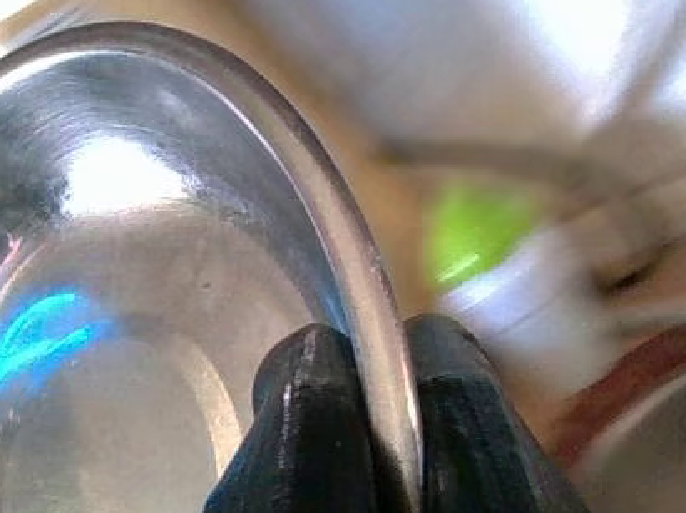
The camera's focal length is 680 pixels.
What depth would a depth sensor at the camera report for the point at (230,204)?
Somewhere near 132 millimeters.
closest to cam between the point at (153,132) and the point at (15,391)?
The point at (153,132) is the nearer one.
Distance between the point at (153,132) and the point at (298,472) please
About 91 millimeters, straight-line.
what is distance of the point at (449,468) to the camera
About 64 millimeters.
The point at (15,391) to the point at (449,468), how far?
About 140 millimeters, straight-line.
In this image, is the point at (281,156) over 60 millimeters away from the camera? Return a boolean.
True
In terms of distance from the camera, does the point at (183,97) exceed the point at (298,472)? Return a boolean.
True
